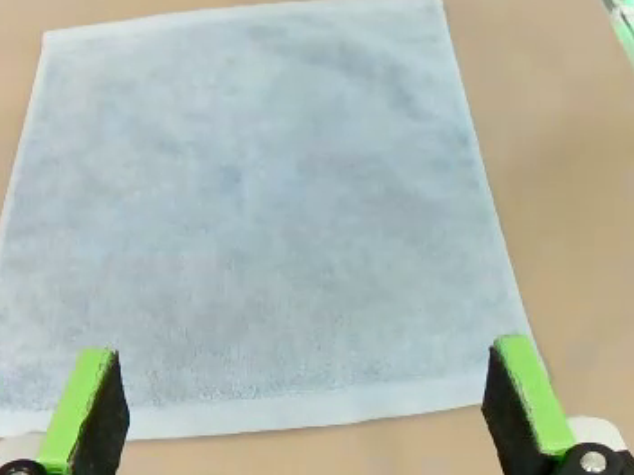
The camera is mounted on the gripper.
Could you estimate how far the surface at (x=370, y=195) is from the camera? 16.9 inches.
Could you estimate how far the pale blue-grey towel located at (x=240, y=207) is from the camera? 16.7 inches.
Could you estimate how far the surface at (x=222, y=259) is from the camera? 15.9 inches.
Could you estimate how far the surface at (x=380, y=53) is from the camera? 19.5 inches.
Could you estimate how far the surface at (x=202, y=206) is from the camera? 16.7 inches.
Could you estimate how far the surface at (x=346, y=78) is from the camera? 19.0 inches.
